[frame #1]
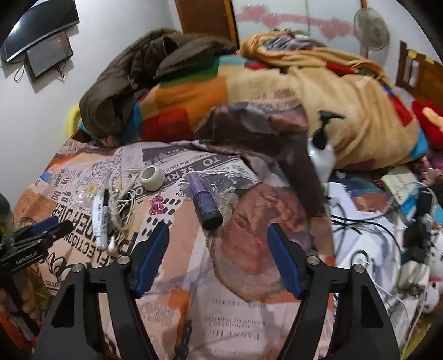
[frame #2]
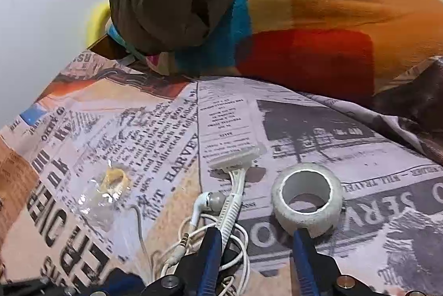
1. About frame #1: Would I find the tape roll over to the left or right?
Left.
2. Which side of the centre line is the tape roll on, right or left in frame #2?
Right.
